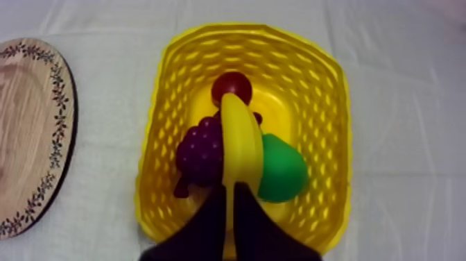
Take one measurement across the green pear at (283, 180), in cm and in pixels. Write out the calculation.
True size ≈ 6.3 cm
Opposite edges: (282, 202), (286, 143)
Apparent size = √((286 − 282)² + (202 − 143)²) = 59 px
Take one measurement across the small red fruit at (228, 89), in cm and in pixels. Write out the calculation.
True size ≈ 4.7 cm
Opposite edges: (210, 92), (251, 86)
Apparent size = √((251 − 210)² + (92 − 86)²) = 41 px
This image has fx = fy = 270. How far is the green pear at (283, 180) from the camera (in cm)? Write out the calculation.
Depth = focal length × true size / apparent size = 270 × 6.3 / 59 = 28.8 cm
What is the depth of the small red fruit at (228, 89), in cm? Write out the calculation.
Depth = focal length × true size / apparent size = 270 × 4.7 / 41 = 31.0 cm
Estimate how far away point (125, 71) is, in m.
0.329
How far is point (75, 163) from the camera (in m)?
0.287
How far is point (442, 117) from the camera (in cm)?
38.9
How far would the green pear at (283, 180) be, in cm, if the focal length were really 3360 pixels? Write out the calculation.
Depth = focal length × true size / apparent size = 3360 × 6.3 / 59 = 358.8 cm
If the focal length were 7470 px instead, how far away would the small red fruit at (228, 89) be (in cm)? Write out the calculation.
Depth = focal length × true size / apparent size = 7470 × 4.7 / 41 = 856.3 cm
